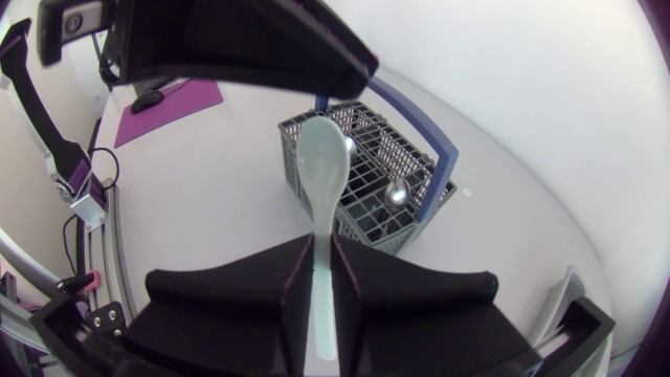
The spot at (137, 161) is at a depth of 42.8 cm.
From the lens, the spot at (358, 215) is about 24.5 cm away.
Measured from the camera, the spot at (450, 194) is 26.3 cm away.
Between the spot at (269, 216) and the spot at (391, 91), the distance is 25.9 cm.
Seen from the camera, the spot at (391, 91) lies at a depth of 21.4 cm.
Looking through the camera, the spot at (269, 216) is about 36.7 cm away.
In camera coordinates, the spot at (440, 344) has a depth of 3.2 cm.
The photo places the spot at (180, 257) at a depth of 30.4 cm.
